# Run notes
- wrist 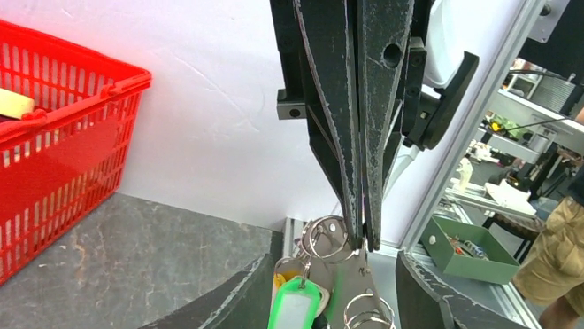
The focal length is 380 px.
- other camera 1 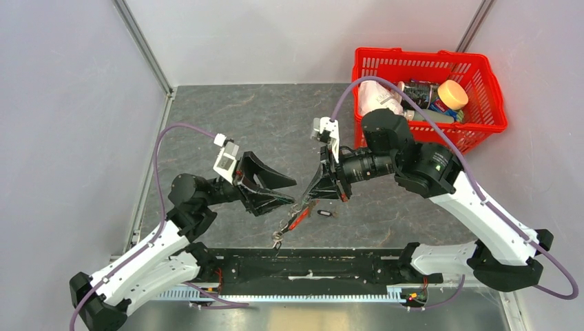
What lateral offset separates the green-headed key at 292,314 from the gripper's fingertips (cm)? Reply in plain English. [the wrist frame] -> The off-center distance of the green-headed key at 292,314 from the gripper centerline is 2.1 cm to the left.
